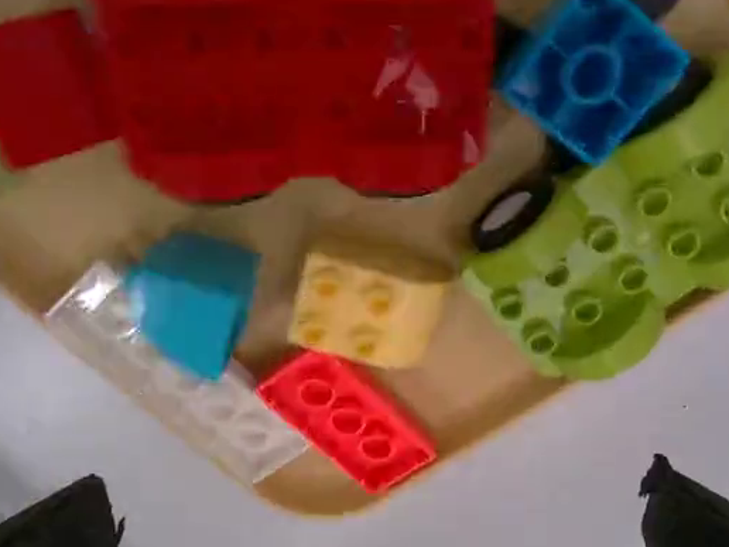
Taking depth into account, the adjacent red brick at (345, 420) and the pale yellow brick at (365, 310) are 2 in apart.
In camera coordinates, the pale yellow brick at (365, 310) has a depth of 7 in.
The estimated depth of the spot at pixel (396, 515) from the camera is 9 in.
